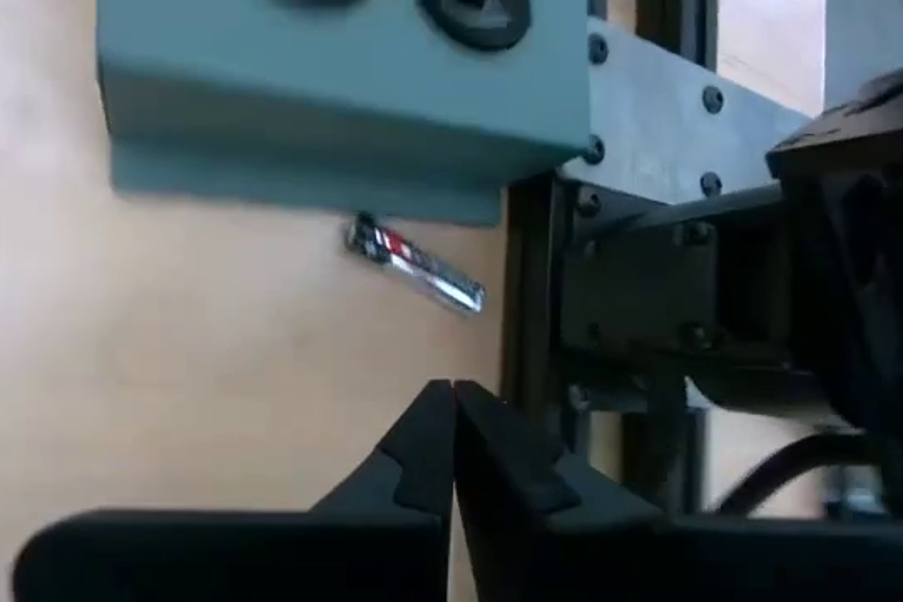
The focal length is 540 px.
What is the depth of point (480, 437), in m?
0.080
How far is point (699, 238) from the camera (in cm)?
11.2
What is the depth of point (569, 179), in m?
0.153
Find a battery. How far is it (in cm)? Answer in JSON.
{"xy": [375, 243], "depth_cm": 15.1}
